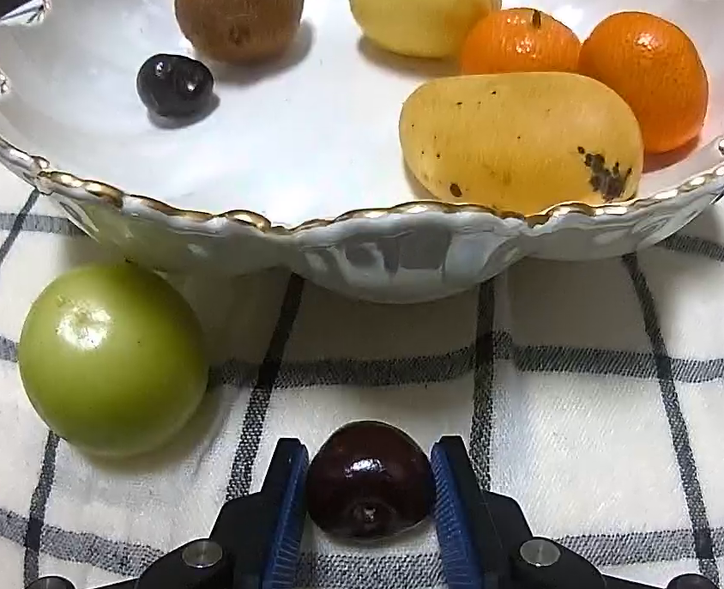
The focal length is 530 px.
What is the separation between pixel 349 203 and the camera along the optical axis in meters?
0.165

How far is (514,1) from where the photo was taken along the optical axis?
23.0 cm

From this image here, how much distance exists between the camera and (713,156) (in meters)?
0.104

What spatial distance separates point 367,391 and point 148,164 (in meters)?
0.113

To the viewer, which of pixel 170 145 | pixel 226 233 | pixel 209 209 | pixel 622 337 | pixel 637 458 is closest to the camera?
pixel 226 233

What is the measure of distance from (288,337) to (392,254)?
2.68 inches

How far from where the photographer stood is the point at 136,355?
104 mm

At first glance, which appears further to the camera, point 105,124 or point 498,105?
point 105,124

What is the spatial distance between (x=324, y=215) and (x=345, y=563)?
0.101 m

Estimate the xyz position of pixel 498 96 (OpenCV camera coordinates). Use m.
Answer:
(0.037, -0.055, 0.135)

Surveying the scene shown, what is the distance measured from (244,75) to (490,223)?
0.169 m

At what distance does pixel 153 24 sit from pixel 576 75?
0.631 ft

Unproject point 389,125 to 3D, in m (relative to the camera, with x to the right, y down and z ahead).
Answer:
(0.010, -0.061, 0.186)

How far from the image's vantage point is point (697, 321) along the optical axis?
0.474 ft

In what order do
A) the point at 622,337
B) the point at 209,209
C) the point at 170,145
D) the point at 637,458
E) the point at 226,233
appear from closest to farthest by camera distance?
the point at 226,233
the point at 637,458
the point at 622,337
the point at 209,209
the point at 170,145

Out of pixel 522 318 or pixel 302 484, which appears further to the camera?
pixel 522 318

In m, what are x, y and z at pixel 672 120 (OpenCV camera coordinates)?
(0.090, -0.052, 0.130)

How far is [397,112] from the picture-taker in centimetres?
19.1

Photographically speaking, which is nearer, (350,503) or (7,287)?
(350,503)

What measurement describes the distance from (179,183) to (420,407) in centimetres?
10.9

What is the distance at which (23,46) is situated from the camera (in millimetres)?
152

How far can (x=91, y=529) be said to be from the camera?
0.375 ft

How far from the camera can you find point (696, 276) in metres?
0.154
